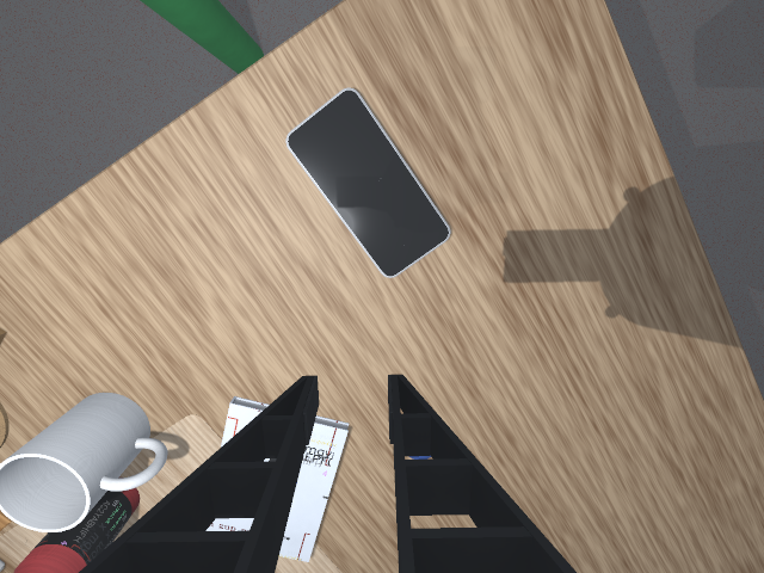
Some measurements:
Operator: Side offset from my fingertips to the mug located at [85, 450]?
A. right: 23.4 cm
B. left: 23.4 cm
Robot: B.
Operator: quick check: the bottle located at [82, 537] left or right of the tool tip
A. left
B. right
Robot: A.
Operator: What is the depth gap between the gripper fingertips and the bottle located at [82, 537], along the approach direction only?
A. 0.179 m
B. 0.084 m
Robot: A.
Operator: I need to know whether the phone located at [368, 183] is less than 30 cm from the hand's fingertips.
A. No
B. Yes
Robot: B.
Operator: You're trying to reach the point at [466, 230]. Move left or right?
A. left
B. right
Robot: B.
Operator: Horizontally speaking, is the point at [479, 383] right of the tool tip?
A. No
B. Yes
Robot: B.
